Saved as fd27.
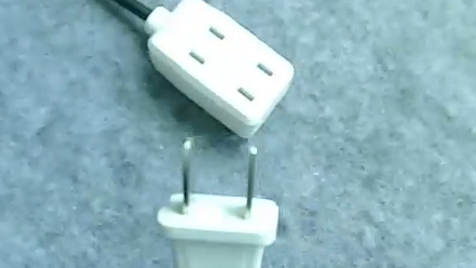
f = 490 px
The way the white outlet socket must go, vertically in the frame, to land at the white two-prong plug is down.
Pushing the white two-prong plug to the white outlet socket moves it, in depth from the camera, farther
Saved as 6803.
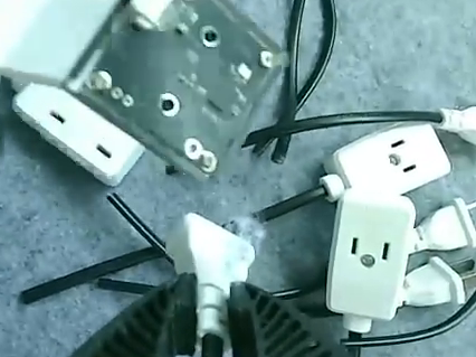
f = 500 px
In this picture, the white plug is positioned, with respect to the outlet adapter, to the right.
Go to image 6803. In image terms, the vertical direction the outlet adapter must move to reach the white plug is down.
